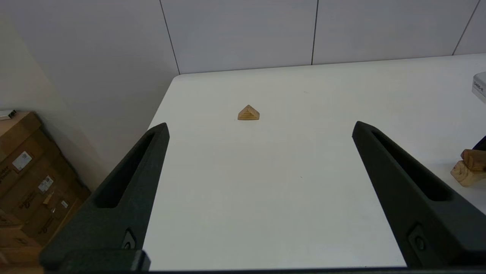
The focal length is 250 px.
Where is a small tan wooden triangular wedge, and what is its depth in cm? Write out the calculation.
Pixel: (248, 113)
Edges: (239, 112), (258, 112)
Apparent size = 258 - 239 = 19 px
Actual size ≈ 4.2 cm
Depth = focal length · actual size / apparent size = 250 · 4.2 / 19 = 55.3 cm
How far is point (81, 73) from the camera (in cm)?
75.4
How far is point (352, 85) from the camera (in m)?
0.621
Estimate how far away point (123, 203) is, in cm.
7.4
